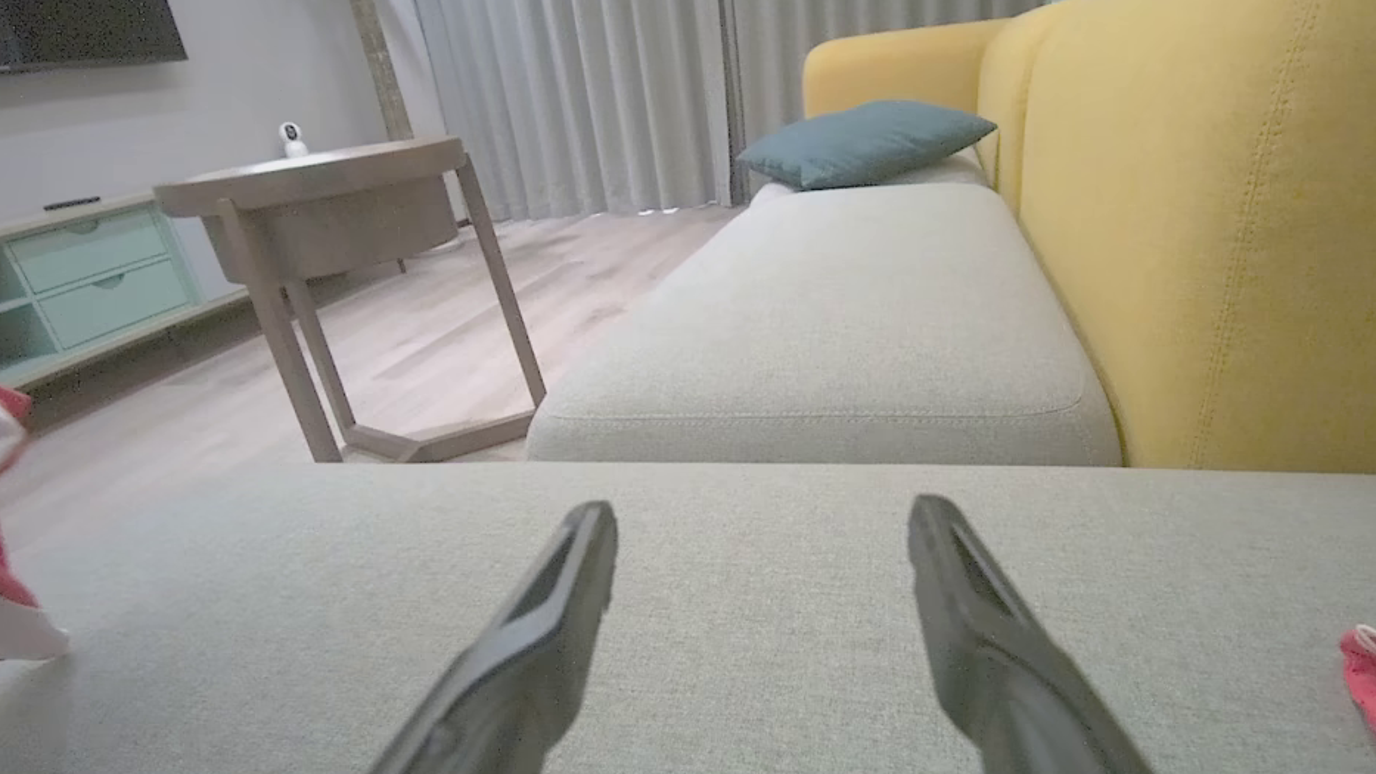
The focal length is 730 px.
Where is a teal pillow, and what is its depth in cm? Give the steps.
Location: (845, 149)
Edges: (760, 172), (976, 115)
Apparent size = sqrt((976 - 760)^2 + (172 - 115)^2) = 223 px
Real size ≈ 51.2 cm
Distance from the camera = focal length * real size / apparent size = 730 * 51.2 / 223 = 167.6 cm
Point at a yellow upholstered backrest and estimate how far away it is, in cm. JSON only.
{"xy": [1357, 164], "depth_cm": 42.1}
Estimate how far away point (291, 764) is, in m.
0.292
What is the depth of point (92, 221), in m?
1.915
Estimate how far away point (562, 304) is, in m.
2.395
